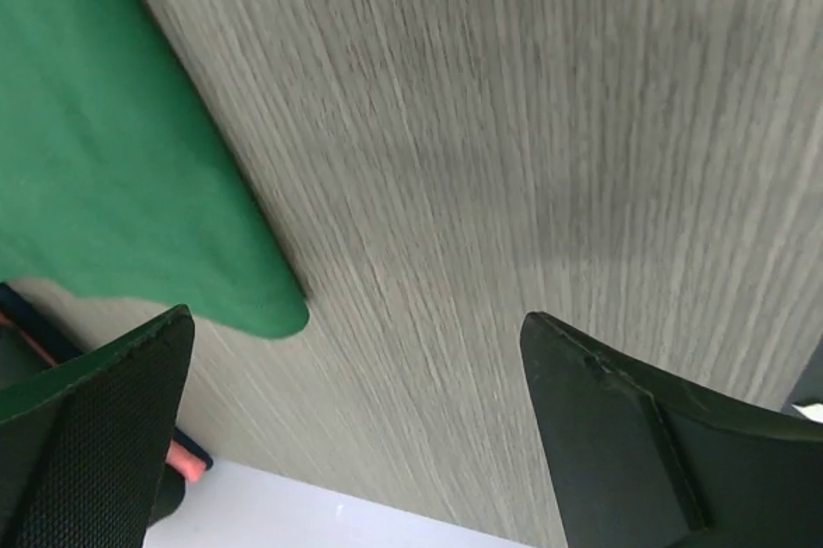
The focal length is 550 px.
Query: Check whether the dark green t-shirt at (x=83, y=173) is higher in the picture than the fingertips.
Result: yes
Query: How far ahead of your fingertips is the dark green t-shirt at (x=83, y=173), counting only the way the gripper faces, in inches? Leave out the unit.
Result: 2.3
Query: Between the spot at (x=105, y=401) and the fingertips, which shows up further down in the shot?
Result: the spot at (x=105, y=401)
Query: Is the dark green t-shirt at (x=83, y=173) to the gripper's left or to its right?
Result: left
